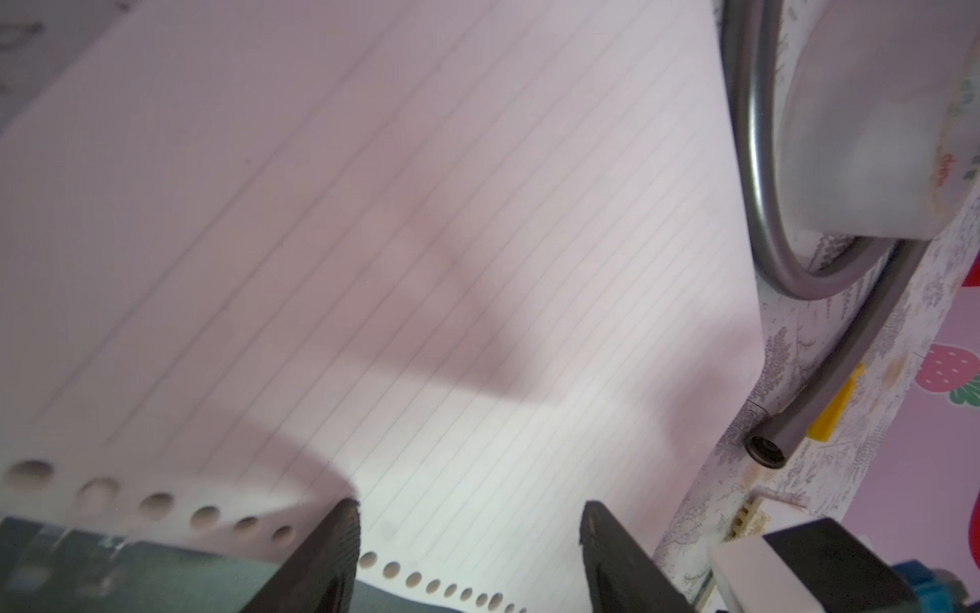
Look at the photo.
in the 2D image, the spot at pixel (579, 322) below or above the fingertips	Above
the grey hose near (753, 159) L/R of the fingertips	Right
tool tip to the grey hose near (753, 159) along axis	6.9 centimeters
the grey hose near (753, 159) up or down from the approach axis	Up
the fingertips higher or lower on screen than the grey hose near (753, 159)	Lower
